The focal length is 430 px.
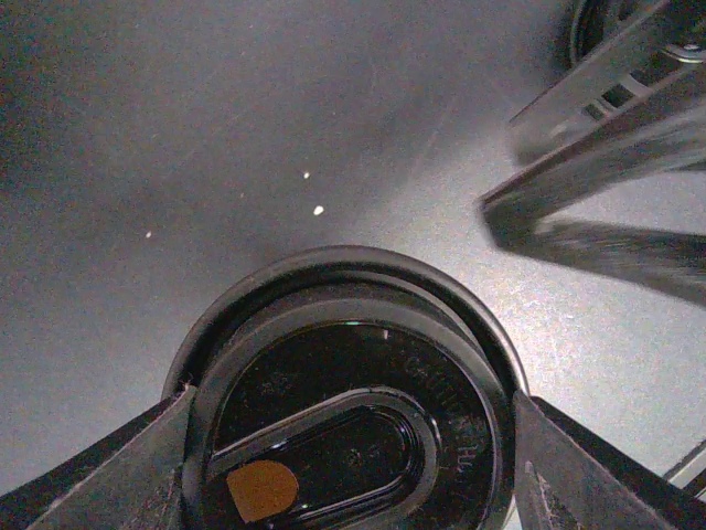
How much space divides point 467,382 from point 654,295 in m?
0.19

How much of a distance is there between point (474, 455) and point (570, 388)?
0.16m

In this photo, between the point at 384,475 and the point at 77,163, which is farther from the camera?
the point at 77,163

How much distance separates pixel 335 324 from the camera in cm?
8.7

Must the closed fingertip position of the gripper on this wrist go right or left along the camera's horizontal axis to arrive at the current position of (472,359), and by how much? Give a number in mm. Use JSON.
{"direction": "right", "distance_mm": 24}

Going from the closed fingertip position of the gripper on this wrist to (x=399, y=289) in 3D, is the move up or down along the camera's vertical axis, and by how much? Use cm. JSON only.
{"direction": "up", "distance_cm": 2.8}

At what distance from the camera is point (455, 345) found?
8.8 centimetres

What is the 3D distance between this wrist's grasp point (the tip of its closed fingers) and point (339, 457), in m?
0.009

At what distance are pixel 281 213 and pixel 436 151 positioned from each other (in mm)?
81

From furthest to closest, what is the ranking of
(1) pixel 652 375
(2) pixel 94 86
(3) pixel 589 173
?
1. (1) pixel 652 375
2. (2) pixel 94 86
3. (3) pixel 589 173

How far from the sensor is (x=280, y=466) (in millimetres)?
90

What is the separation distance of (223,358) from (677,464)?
0.26m

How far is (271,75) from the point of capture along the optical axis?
0.665 ft

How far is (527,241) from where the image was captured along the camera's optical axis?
0.11 m

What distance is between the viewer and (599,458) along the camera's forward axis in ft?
0.21

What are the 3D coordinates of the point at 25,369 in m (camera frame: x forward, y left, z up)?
(0.200, 0.154, -0.047)

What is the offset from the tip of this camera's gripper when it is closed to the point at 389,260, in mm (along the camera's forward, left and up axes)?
(5, -8, 35)

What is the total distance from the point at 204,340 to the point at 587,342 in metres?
0.20

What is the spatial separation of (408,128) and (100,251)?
0.16 metres

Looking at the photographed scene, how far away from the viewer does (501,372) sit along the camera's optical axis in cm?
10.4

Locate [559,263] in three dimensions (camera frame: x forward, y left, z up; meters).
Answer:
(0.109, -0.052, 0.001)

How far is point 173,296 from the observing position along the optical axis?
8.04 inches

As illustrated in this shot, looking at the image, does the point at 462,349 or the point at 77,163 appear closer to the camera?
the point at 462,349

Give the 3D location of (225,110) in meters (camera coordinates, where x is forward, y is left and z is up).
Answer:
(0.202, 0.060, 0.074)

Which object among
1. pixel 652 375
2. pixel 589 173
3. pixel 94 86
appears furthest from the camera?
pixel 652 375

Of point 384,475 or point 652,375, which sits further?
point 652,375

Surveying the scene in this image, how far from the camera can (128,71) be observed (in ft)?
0.65
